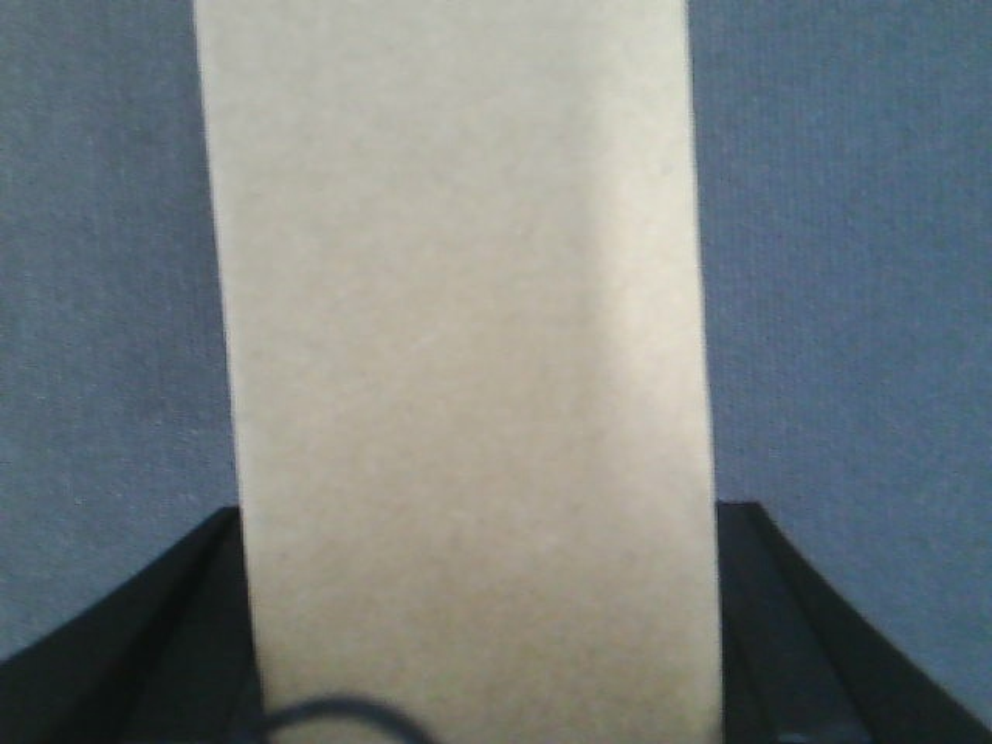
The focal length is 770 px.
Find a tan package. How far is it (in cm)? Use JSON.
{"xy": [456, 194], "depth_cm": 7.9}
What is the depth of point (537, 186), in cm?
7.9
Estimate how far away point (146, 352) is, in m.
0.227
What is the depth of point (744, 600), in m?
0.083
